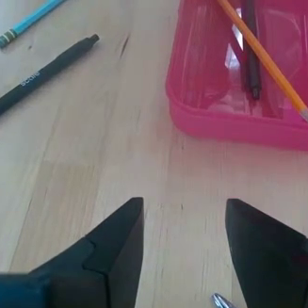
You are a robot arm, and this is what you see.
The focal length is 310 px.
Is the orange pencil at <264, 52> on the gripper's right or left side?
right
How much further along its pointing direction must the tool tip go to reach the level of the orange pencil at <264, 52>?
about 173 mm
